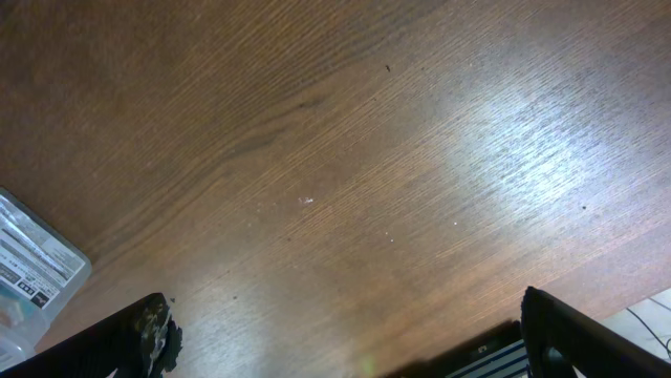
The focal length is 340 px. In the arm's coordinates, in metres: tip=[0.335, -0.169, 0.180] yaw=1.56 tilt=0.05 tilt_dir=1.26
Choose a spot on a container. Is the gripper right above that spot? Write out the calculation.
Container: pixel (45, 267)
Where the gripper would land: (323, 129)
Offset right in the image ~ -0.221 m
Offset up in the image ~ -0.099 m
Image right, in the arm's axes = (cos(yaw), sin(yaw)) = (cos(1.56), sin(1.56)) = (0.011, 1.000)
Image up, in the arm's axes = (-sin(yaw), cos(yaw)) = (-1.000, 0.011)
Move = offset right * image right + offset up * image up = -0.221 * (0.011, 1.000) + (-0.099) * (-1.000, 0.011) = (0.097, -0.222) m
Target = tip + move = (0.335, -0.169) + (0.097, -0.222) = (0.432, -0.391) m
Length of the move = sqrt(0.097**2 + (-0.222)**2) = 0.242 m
Lined up (within 0.02 m)? 0.242 >= 0.02, so no
